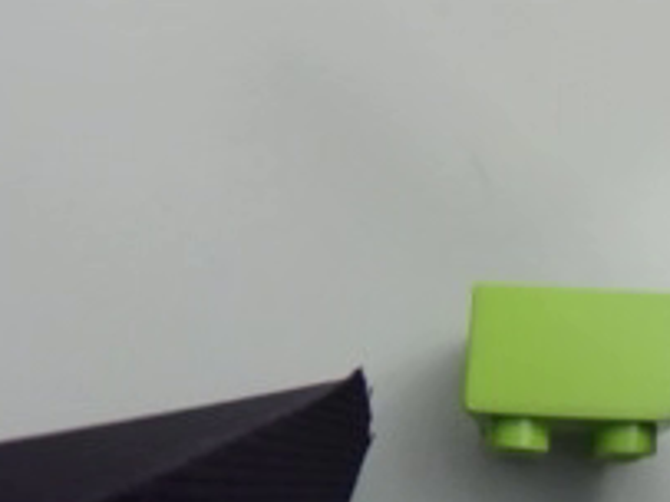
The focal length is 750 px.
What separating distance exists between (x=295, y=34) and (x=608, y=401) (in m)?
0.113

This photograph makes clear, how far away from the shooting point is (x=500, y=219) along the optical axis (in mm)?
143

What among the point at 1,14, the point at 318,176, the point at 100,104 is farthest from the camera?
the point at 1,14

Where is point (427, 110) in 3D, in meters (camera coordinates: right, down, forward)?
(0.019, -0.030, 0.155)

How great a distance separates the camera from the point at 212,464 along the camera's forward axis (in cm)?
7.2

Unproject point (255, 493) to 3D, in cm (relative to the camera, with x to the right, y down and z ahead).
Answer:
(-1.0, 2.7, 8.1)

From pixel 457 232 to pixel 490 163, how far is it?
1.6 centimetres

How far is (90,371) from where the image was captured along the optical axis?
0.155 meters

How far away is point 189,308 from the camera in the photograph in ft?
0.504

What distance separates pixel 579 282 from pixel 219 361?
72mm

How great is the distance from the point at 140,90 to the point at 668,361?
0.135 meters

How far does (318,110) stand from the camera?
162 mm

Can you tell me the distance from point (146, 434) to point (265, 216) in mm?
82

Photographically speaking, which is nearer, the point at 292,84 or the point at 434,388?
the point at 434,388

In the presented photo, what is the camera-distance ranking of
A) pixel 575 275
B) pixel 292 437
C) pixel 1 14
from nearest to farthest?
pixel 292 437, pixel 575 275, pixel 1 14

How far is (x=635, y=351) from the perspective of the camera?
0.323ft

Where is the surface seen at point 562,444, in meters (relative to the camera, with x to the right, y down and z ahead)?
(0.039, 0.035, 0.126)

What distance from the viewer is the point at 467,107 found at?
153 millimetres

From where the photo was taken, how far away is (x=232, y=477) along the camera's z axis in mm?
76

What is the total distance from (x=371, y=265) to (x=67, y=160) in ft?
0.269

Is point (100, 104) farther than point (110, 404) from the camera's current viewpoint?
Yes

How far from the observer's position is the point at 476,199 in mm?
146

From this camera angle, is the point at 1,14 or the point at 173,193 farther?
the point at 1,14
